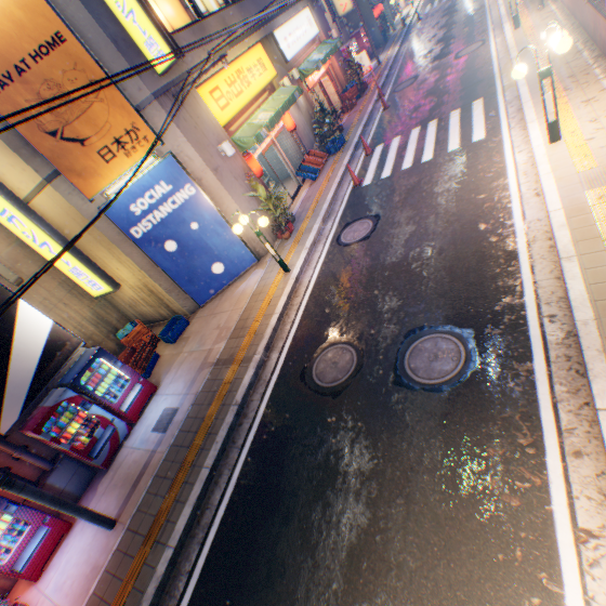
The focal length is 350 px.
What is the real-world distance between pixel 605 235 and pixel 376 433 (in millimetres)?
4985

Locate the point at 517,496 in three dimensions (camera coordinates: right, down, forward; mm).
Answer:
(2589, 2328, 4208)

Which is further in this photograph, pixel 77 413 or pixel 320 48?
pixel 320 48

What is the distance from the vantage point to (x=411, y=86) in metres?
17.8

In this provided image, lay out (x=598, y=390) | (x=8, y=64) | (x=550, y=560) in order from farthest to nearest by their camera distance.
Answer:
(x=8, y=64) > (x=598, y=390) > (x=550, y=560)

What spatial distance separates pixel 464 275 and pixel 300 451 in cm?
474

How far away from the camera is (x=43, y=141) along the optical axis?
894cm

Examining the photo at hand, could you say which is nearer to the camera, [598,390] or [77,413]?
[598,390]

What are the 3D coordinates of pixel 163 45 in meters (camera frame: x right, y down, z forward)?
(-3.72, -6.87, 9.18)

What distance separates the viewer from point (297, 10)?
17.4 m

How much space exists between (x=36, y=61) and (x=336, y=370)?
33.5 ft

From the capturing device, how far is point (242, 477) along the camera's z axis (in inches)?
260

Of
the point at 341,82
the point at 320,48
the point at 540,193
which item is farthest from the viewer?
the point at 341,82

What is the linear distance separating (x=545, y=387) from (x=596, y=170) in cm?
485

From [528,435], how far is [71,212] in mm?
12101

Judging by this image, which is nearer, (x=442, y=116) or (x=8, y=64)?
(x=8, y=64)

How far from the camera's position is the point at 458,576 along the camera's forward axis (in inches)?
158

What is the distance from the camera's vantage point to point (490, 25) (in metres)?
17.6

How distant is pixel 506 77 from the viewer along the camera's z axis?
1233 cm

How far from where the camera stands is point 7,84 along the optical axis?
8279 millimetres

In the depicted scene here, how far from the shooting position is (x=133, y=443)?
9.00 meters

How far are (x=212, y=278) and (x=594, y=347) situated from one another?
33.9 feet

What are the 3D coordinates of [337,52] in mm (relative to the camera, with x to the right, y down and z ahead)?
(2043, -15060, 20730)
